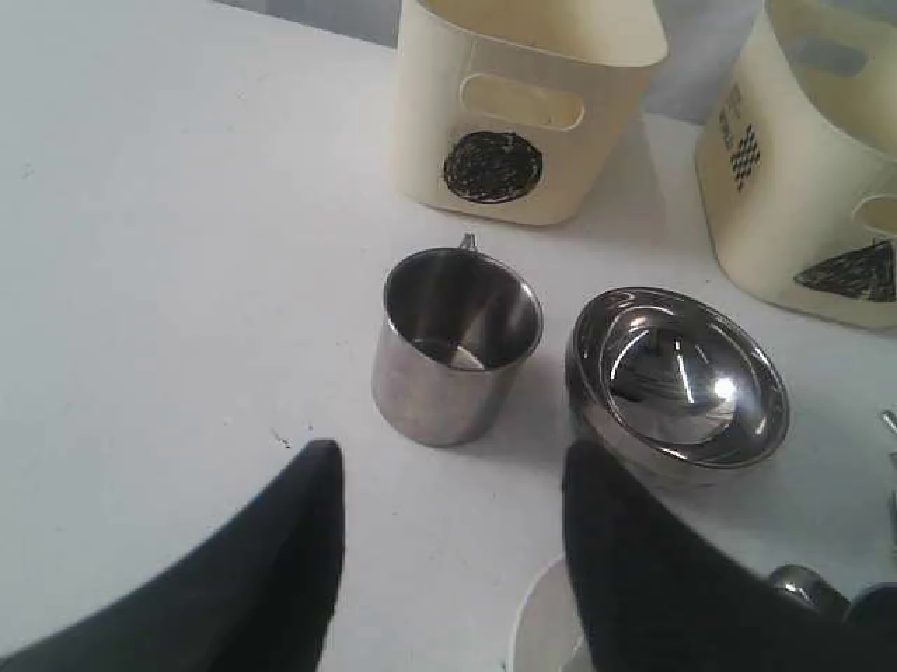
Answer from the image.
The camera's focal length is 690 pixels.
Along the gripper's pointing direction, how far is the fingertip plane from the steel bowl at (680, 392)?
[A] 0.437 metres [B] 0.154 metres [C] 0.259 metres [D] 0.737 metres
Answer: [C] 0.259 metres
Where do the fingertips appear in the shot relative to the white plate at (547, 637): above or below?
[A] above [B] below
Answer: [A] above
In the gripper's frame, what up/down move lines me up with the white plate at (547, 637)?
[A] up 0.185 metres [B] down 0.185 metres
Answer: [B] down 0.185 metres
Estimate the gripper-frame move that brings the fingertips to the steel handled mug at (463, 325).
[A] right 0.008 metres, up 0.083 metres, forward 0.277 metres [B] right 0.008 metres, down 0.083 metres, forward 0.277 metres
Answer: [B] right 0.008 metres, down 0.083 metres, forward 0.277 metres
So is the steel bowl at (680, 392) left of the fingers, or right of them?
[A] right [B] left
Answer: [A] right
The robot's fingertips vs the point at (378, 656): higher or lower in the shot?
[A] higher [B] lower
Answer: [A] higher
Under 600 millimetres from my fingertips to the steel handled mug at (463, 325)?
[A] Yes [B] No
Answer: [A] Yes
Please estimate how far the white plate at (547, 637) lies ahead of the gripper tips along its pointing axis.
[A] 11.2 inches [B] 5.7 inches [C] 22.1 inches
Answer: [B] 5.7 inches
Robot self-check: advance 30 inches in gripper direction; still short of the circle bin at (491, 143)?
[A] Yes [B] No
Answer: [B] No
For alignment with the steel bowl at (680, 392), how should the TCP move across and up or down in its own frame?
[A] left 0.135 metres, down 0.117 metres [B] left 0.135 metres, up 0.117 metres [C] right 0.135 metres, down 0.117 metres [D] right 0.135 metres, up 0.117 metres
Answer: [C] right 0.135 metres, down 0.117 metres
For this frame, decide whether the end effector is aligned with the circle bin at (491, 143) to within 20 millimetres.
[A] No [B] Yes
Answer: [A] No
